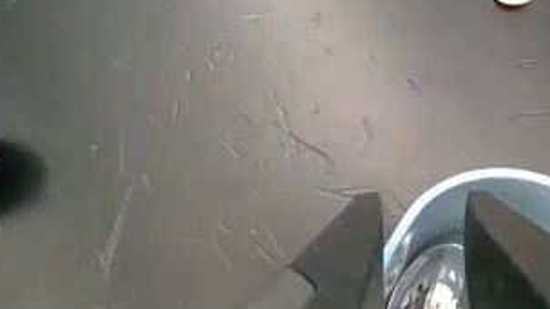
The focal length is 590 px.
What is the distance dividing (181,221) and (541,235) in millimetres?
189

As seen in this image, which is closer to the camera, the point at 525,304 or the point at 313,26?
the point at 525,304

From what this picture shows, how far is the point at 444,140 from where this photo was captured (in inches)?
9.64

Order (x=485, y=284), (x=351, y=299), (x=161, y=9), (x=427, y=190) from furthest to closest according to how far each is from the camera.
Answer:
(x=161, y=9) > (x=427, y=190) > (x=485, y=284) > (x=351, y=299)

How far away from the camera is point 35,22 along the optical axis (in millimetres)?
284

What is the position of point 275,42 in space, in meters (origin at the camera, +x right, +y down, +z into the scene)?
(0.001, -0.050, 0.265)

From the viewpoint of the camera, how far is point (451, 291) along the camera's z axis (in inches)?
7.16

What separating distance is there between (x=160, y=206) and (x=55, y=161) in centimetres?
5.1

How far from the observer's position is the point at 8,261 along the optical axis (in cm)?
26.2

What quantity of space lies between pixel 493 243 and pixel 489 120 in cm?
17.4

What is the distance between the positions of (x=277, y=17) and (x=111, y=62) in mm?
77

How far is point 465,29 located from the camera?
0.25 m

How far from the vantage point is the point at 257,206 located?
0.25m

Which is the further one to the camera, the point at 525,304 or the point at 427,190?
the point at 427,190

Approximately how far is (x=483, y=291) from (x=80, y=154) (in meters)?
0.21

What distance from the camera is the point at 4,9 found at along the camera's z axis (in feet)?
0.94

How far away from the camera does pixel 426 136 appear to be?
0.25 metres

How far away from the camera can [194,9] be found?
0.899 feet

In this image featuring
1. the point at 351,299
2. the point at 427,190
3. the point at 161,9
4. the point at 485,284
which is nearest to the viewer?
the point at 351,299

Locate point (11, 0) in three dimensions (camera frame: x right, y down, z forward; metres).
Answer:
(-0.120, -0.071, 0.288)

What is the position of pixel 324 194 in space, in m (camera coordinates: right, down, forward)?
(0.022, 0.017, 0.248)

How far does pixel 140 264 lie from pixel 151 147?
5.0 centimetres

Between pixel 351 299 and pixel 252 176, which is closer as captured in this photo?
pixel 351 299
